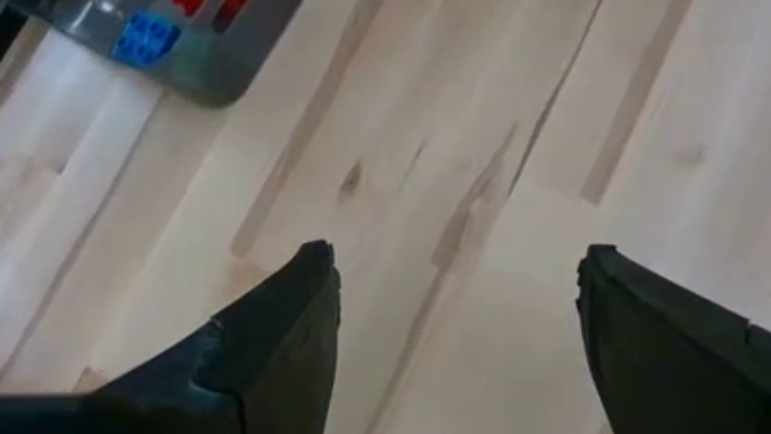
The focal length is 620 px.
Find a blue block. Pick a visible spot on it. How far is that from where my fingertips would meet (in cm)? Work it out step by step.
Where the fingertips would meet: pixel (462, 270), depth ≈ 11.0 cm
Blue block: pixel (148, 36), depth ≈ 37.9 cm
Forward = object depth - fingertip depth = 37.9 - 11.0 = 26.9 cm
Right of the fingertips ≈ -16.9 cm
Down from the fingertips ≈ -9.7 cm
Straight-line distance = √(forward² + right² + down²) = √(26.9² + (-16.9)² + (-9.7)²) = 33.2 cm
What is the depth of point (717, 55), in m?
0.327
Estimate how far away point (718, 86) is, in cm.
32.2
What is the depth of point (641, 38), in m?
0.338
